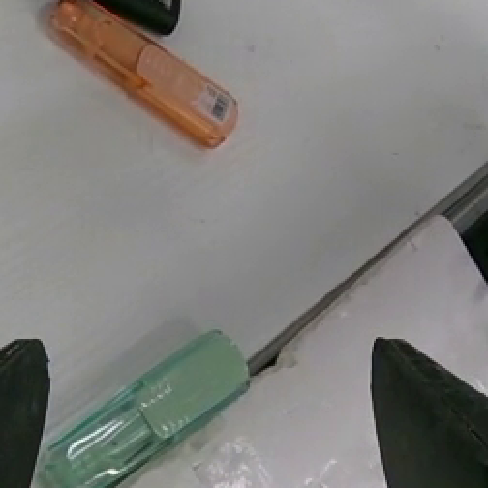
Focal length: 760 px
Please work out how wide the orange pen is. approximately 2.3 cm
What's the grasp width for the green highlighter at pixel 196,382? approximately 2.4 cm
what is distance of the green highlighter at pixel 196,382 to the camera approximately 27.2 cm
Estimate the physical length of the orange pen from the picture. approximately 8.3 cm
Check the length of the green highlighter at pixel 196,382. approximately 8.3 cm
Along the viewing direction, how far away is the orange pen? approximately 30.0 cm
